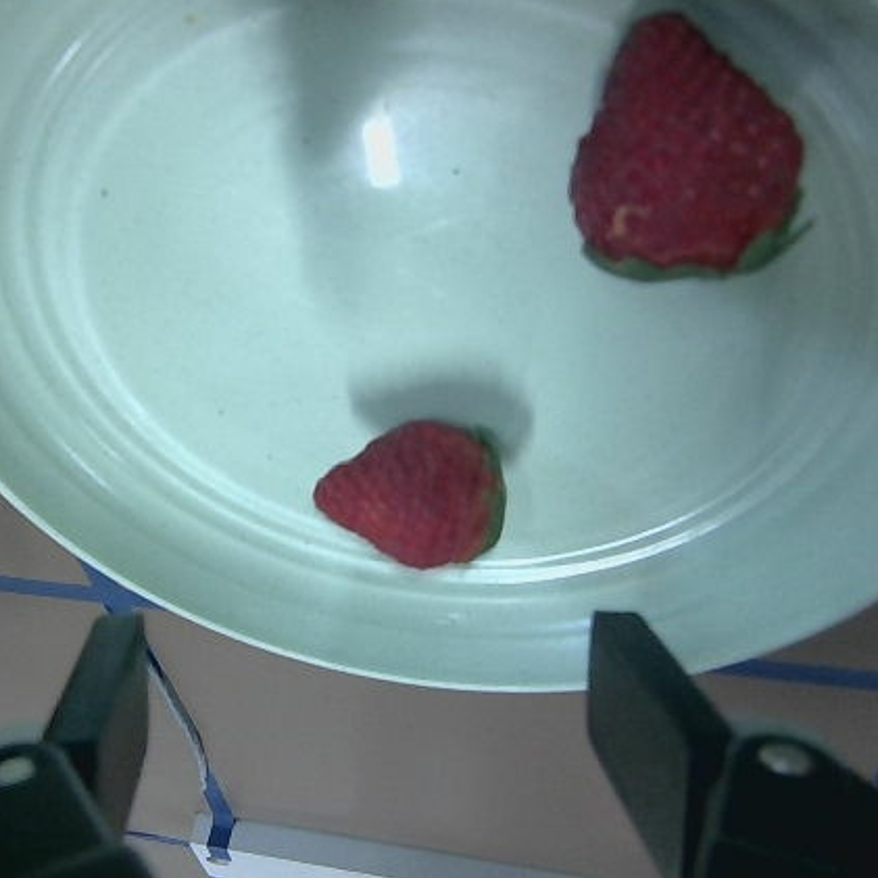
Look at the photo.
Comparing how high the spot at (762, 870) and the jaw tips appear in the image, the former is lower.
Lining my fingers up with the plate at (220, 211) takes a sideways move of 1 inch to the left.
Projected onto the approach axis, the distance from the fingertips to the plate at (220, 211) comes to 1 inch.
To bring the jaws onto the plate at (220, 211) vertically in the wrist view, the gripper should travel 3 inches up.
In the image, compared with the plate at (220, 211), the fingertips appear lower.
